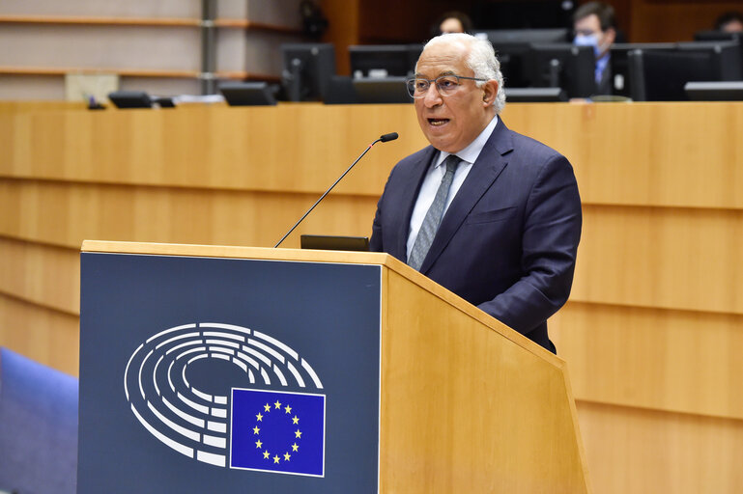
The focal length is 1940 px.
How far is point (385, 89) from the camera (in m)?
8.06
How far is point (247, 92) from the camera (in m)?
9.40
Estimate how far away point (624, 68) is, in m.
9.61
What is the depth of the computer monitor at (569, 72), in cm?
938.3
